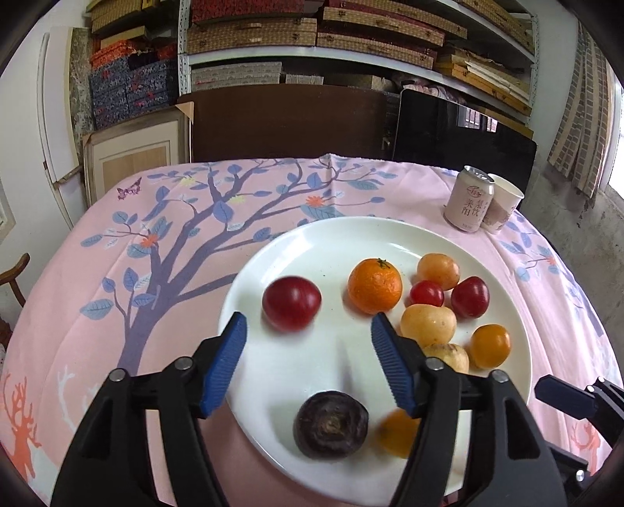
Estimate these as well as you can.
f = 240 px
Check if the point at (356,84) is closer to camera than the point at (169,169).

no

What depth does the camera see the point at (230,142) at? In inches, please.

around 35.0 in

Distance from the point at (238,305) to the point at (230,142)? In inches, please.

around 36.7 in

